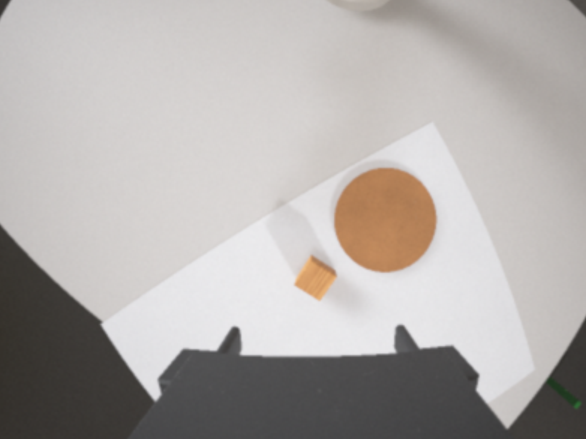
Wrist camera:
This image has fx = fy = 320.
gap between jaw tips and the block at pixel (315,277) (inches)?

Estimated at 5.4 inches.

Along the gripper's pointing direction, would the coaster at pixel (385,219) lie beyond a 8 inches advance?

No.

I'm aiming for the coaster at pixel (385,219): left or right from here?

Should be right.

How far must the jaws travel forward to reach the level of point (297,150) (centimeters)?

16.7 centimeters more.

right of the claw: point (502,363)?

Yes.

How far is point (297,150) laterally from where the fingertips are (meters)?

Estimate: 0.019 meters left.

